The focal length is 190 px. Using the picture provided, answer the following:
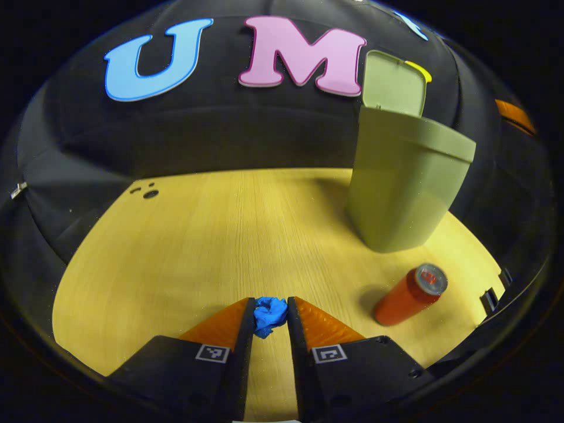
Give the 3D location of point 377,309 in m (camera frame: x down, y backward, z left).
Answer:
(0.163, -0.218, -0.146)

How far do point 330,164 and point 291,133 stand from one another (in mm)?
189

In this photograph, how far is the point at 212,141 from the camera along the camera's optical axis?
0.49m

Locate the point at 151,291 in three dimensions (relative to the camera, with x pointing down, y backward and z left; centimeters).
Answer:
(15.0, -22.9, 21.4)

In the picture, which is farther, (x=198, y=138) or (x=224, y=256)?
(x=198, y=138)

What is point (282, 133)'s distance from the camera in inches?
19.87

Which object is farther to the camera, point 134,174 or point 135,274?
point 134,174

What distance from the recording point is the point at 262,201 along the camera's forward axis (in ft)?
1.55

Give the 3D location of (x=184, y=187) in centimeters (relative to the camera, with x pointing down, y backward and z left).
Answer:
(-8.5, -51.8, 29.7)

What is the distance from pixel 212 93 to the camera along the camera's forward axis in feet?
1.20

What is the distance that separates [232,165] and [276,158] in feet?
0.47

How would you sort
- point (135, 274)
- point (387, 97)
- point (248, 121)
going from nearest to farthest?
point (135, 274)
point (387, 97)
point (248, 121)

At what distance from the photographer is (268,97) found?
1.342ft

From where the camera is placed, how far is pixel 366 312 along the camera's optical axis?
0.748 ft

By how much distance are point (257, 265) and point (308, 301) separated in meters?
0.11

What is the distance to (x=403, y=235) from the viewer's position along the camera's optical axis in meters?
0.30

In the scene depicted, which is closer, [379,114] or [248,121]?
[379,114]

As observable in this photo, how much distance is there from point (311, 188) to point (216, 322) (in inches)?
19.49

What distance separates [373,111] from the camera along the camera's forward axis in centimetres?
26.0

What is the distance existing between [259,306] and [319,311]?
0.04m

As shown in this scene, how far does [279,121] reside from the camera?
47.2 cm

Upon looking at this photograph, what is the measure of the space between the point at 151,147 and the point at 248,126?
308 mm

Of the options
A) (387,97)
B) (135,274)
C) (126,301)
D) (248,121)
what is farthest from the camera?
(248,121)
